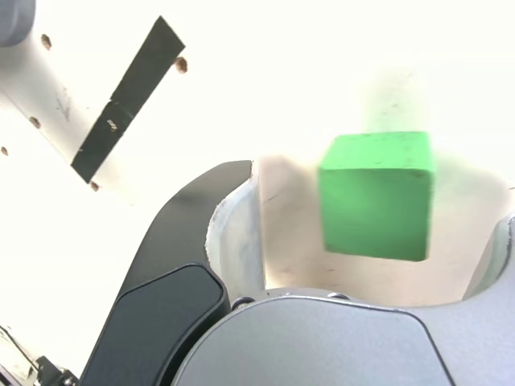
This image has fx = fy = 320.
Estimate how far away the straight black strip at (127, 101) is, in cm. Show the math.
Actual size ≈ 2.1 cm
Edge pixels: (112, 92), (140, 109)
Size in pixels = sqrt((140 - 112)^2 + (109 - 92)^2) = 33 px
Depth = focal length * actual size / size in pixels = 320 * 2.1 / 33 = 20.4 cm
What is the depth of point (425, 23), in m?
0.117
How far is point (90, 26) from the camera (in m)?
0.177
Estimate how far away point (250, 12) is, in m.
0.140
